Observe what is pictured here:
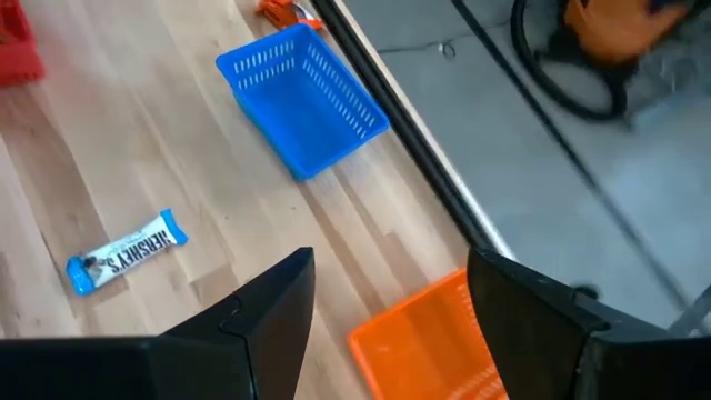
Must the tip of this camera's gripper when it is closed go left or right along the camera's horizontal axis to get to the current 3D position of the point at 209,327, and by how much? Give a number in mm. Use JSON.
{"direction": "left", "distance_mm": 37}

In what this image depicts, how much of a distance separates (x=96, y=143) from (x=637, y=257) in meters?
2.00

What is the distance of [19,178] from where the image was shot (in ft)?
1.05

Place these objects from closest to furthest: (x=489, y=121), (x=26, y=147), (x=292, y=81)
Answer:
(x=26, y=147), (x=292, y=81), (x=489, y=121)

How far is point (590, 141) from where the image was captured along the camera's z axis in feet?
5.92

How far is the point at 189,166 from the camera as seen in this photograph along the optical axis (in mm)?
366

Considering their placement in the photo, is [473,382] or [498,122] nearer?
[473,382]

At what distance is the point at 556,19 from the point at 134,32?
7.534 ft

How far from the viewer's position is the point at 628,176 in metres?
1.79

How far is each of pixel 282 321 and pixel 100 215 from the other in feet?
1.11

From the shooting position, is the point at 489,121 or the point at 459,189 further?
the point at 489,121

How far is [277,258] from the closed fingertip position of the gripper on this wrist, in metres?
0.27

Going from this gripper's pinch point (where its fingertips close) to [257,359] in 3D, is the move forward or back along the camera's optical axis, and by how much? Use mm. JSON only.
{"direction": "back", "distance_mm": 47}

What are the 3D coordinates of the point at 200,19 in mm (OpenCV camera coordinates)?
(-196, -217, 430)

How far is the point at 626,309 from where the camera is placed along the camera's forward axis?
1.51 metres

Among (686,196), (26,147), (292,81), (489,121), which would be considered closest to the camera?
(26,147)

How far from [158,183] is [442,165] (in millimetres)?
307

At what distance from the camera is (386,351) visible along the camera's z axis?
0.35 m

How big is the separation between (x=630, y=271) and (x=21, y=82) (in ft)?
6.58

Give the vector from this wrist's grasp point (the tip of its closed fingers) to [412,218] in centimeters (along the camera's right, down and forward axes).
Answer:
(4.6, 0.2, 30.3)

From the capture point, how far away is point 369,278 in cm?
37.4

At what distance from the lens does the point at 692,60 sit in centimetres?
212.5

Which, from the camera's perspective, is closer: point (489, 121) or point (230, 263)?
point (230, 263)

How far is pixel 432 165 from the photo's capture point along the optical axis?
42.9 cm

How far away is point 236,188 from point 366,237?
14.5 cm

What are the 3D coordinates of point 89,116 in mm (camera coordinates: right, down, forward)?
(-274, -84, 357)

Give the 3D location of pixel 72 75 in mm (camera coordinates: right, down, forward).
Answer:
(-299, -129, 367)
